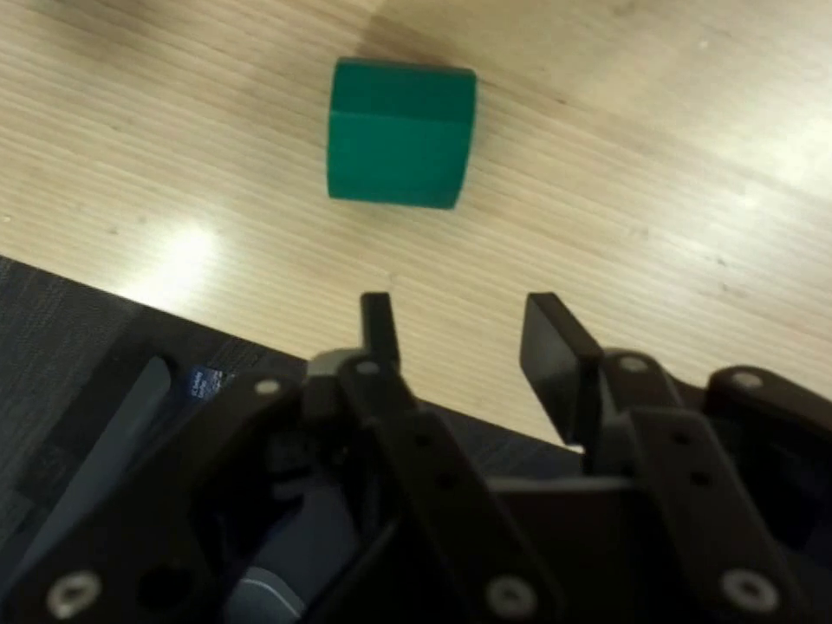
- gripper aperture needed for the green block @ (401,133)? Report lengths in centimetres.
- around 3.7 centimetres
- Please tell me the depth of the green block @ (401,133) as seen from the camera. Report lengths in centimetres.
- around 16.2 centimetres
